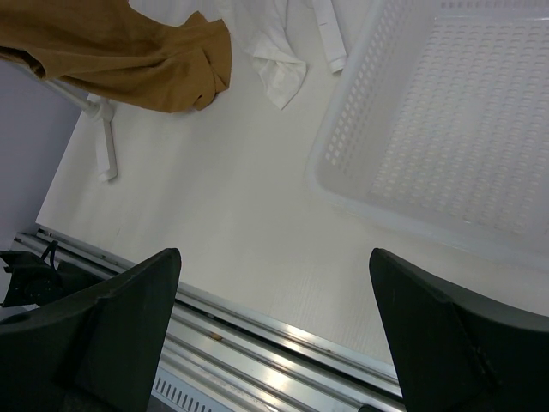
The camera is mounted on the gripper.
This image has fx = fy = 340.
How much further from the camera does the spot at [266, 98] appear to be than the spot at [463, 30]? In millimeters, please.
123 mm
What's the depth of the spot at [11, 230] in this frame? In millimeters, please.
763 mm
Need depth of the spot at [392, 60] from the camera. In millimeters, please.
417 mm
